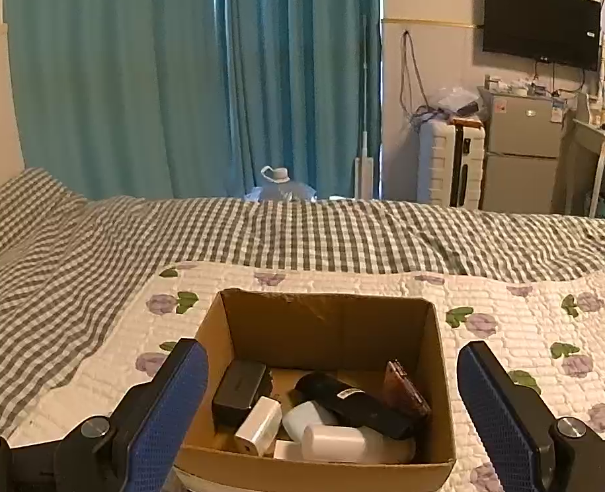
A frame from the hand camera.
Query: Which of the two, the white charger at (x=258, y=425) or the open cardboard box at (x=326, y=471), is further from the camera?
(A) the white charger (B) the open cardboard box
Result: (A) the white charger
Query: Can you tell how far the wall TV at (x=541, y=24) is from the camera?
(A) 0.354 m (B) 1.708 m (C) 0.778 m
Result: (B) 1.708 m
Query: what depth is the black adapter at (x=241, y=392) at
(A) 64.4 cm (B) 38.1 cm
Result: (B) 38.1 cm
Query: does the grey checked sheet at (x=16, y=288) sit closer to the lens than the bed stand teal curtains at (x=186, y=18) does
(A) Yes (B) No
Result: (A) Yes
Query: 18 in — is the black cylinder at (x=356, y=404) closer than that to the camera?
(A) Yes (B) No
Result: (A) Yes
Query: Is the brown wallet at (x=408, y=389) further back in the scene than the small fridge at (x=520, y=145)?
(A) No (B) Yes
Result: (A) No
